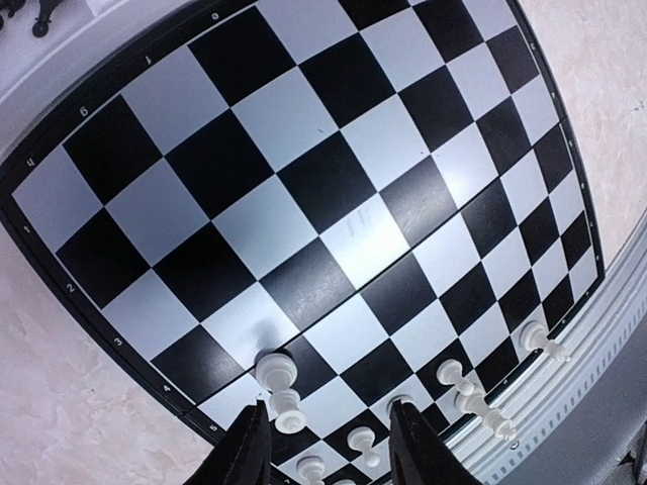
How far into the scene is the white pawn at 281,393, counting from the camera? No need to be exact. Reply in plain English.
From the lens, the white pawn at 281,393 is about 143 mm away.
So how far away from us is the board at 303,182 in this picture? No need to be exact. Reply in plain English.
The distance between the camera and the board at 303,182 comes out to 142 mm.
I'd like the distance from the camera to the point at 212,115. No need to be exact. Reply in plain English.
Along the camera's viewing axis, the point at 212,115 is 126 mm out.
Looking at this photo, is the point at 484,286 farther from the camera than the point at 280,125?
yes
